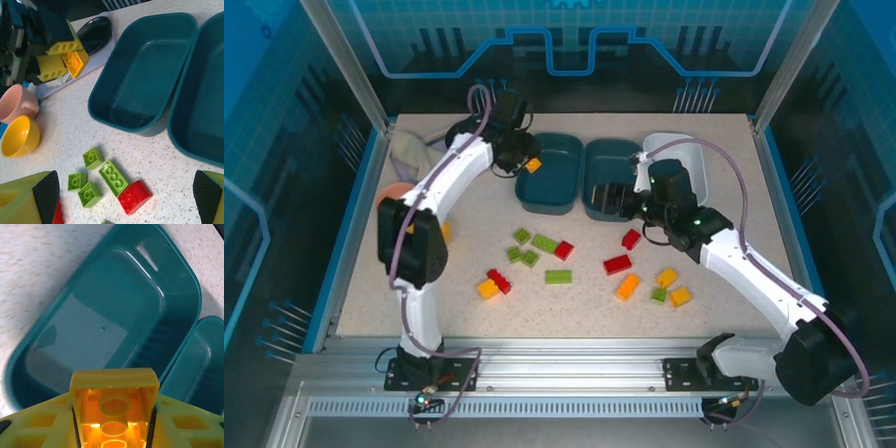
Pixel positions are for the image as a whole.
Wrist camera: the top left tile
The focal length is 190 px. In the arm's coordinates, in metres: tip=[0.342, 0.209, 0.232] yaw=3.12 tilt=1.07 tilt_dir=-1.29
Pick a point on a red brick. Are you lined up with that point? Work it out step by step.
Red brick: pixel (134, 196)
Going straight down, the gripper lands at: (203, 205)
Offset right in the picture ≈ -0.097 m
Offset up in the picture ≈ 0.016 m
Picture right, in the arm's axes = (cos(yaw), sin(yaw)) = (cos(3.12), sin(3.12)) = (-1.000, 0.022)
Picture up, in the arm's axes = (-sin(yaw), cos(yaw)) = (-0.022, -1.000)
Move = offset right × picture right + offset up × picture up = -0.097 × (-1.000, 0.022) + 0.016 × (-0.022, -1.000) = (0.097, -0.018) m
New position = tip + move = (0.342, 0.209) + (0.097, -0.018) = (0.439, 0.191) m
Distance to move = √(0.097² + (-0.018)²) = 0.099 m
Lined up (within 0.02 m)? 0.099 ≥ 0.02, so no
